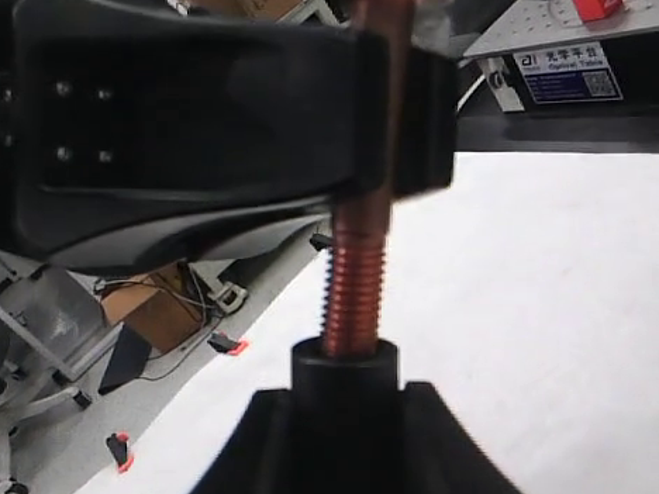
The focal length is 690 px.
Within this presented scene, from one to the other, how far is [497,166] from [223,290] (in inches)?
63.29

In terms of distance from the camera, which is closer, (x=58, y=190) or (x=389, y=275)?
(x=58, y=190)

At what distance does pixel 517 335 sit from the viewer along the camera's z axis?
499mm

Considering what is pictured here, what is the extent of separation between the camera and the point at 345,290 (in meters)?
0.108

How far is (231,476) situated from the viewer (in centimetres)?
9.2

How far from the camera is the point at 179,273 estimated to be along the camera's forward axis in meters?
2.261

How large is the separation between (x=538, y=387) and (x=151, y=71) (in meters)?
0.398

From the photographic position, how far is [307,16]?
6.874 feet

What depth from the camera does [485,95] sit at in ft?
2.840

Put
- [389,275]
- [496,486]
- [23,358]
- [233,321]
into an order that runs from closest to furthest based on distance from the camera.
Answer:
1. [496,486]
2. [389,275]
3. [233,321]
4. [23,358]

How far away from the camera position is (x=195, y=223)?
0.409 feet

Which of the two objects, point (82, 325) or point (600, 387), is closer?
point (600, 387)

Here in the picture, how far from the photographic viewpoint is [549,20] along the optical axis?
74.9 cm

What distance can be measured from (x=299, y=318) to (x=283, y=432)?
0.586 meters

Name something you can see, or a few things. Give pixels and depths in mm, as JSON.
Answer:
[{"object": "black sleeve", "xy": [344, 462], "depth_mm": 106}]

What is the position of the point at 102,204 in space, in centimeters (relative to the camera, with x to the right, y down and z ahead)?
(-4.0, -0.7, 12.3)

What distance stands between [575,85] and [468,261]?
0.258 meters

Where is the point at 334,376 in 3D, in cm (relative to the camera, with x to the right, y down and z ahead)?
(0.1, 2.0, 10.5)
